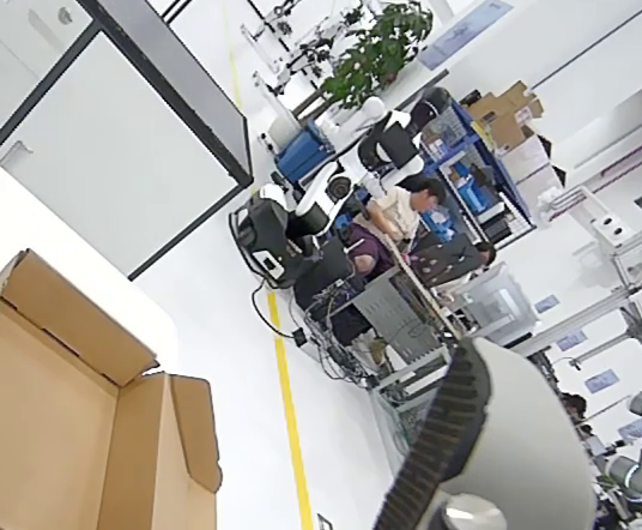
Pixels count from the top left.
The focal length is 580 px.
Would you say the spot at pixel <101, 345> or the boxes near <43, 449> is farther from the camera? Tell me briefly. Probably the spot at pixel <101, 345>.
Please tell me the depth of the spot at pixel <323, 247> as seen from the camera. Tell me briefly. Depth: 13.8 feet.
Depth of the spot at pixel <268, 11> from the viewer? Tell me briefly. About 22.3 feet.
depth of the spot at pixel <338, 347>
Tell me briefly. Its depth is about 14.3 feet.
